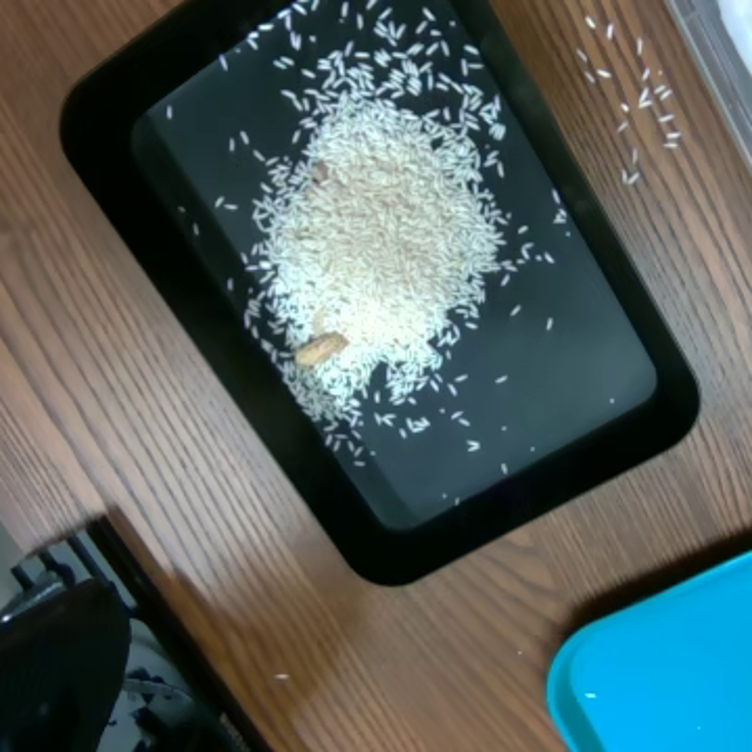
| finger-to-black tray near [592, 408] gap | 0.262 m |
